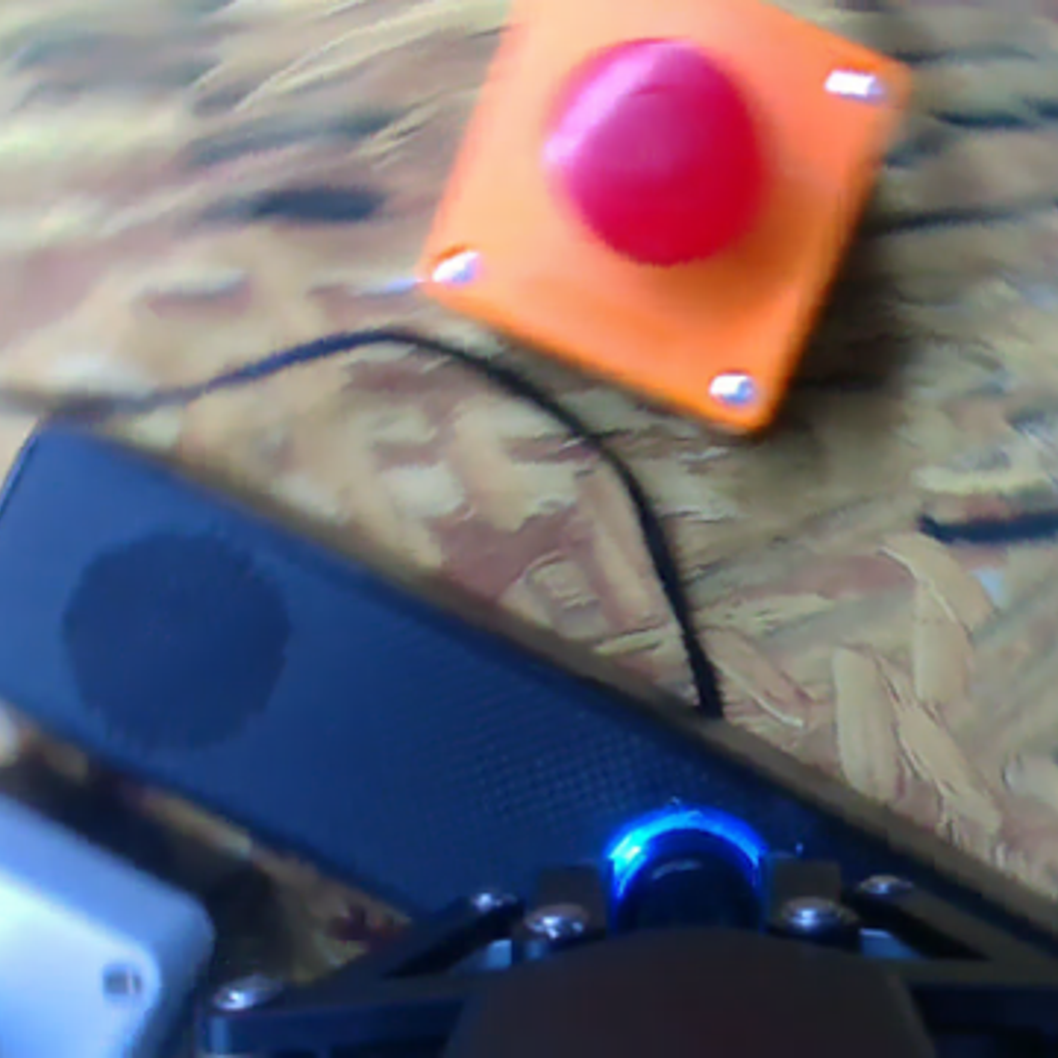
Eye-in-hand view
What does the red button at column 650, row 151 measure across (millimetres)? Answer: roughly 35 millimetres
